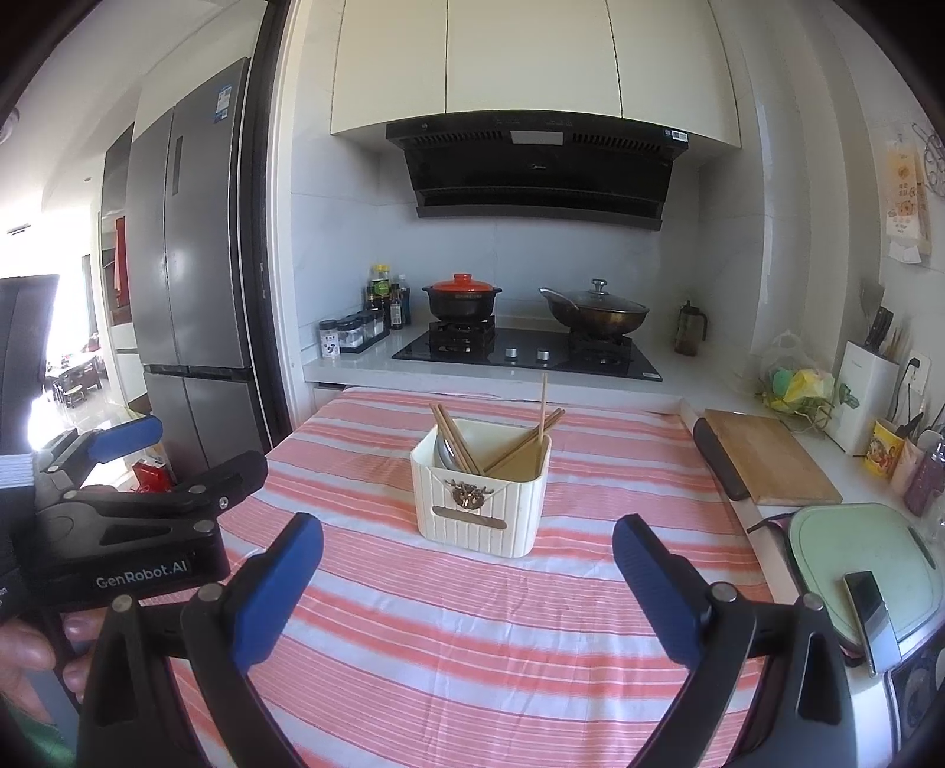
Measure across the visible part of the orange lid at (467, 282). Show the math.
Actual span: about 15.4 cm
Edges: (437, 282), (485, 282)
Apparent span = 485 - 437 = 48 px
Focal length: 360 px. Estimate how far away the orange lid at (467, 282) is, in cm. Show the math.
Depth = focal length * actual span / apparent span = 360 * 15.4 / 48 = 115.5 cm
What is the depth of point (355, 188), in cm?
108.5
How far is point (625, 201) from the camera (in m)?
0.996
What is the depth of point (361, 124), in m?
0.827
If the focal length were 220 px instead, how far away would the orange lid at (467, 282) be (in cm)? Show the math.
Depth = focal length * actual span / apparent span = 220 * 15.4 / 48 = 70.6 cm
